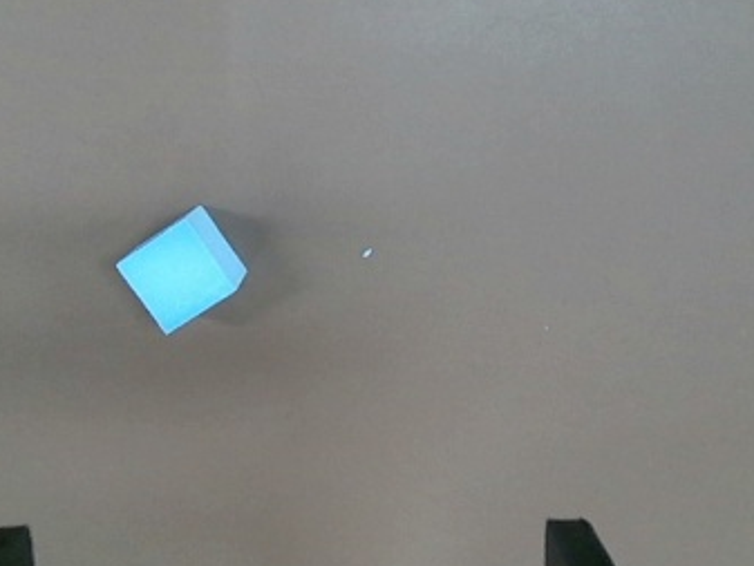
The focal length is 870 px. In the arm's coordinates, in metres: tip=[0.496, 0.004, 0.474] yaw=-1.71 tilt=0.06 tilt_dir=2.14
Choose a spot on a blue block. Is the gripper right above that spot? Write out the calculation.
Blue block: pixel (186, 269)
Where the gripper would land: (354, 204)
Offset right in the image ≈ -0.112 m
Offset up in the image ≈ -0.036 m
Image right, in the arm's axes = (cos(yaw), sin(yaw)) = (cos(-1.71), sin(-1.71)) = (-0.139, -0.990)
Image up, in the arm's axes = (-sin(yaw), cos(yaw)) = (0.990, -0.139)
Move = offset right × image right + offset up × image up = -0.112 × (-0.139, -0.990) + (-0.036) × (0.990, -0.139) = (-0.020, 0.116) m
Goal = tip + move = (0.496, 0.004) + (-0.020, 0.116) = (0.476, 0.120) m
Distance to move = √((-0.020)² + 0.116²) = 0.118 m
Lined up (within 0.02 m)? 0.118 ≥ 0.02, so no
